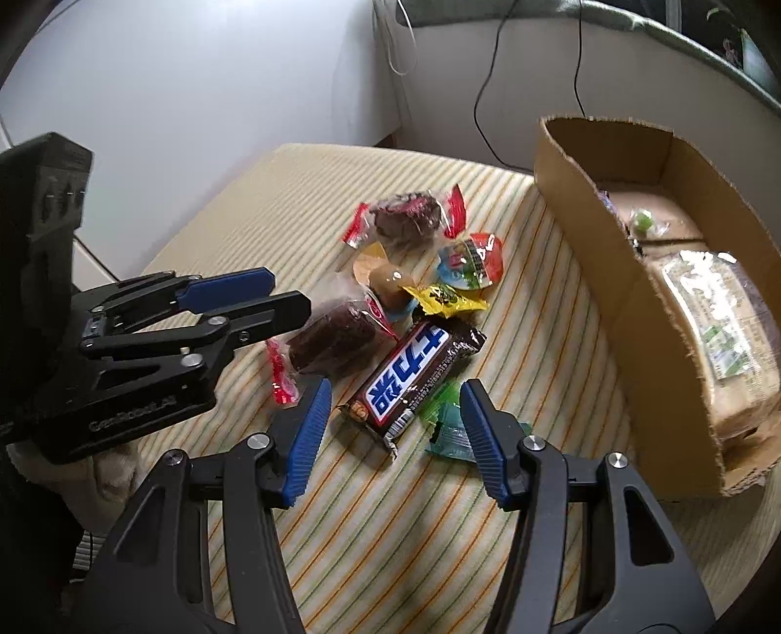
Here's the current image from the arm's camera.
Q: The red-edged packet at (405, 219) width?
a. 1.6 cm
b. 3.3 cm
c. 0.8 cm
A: b
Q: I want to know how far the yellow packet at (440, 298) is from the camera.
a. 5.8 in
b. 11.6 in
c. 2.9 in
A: a
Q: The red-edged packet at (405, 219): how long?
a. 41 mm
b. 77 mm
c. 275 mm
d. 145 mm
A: b
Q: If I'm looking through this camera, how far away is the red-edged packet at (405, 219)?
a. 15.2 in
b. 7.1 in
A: b
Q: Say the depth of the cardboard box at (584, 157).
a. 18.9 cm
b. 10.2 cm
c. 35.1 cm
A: a
